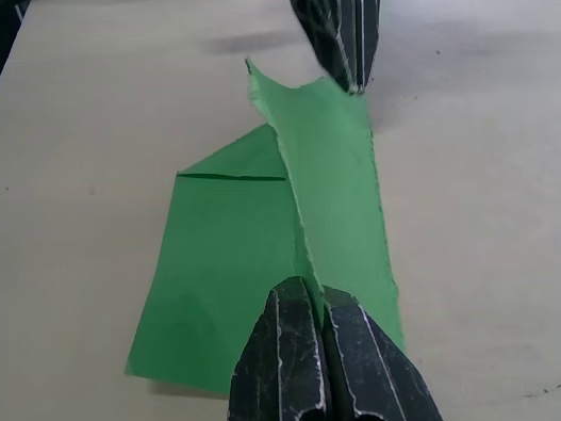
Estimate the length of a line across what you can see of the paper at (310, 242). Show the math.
Actual span ≈ 7.7 cm
Edge pixels: (169, 214), (388, 258)
Span in the image = sqrt((388 - 169)^2 + (258 - 214)^2) = 223 px
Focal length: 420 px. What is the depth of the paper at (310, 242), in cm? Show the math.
Distance = focal length * actual span / span in the image = 420 * 7.7 / 223 = 14.5 cm
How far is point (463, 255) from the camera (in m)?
0.133
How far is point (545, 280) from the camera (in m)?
0.127
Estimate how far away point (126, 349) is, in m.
0.122
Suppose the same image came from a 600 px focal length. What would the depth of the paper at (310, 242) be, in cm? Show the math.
Distance = focal length * actual span / span in the image = 600 * 7.7 / 223 = 20.7 cm
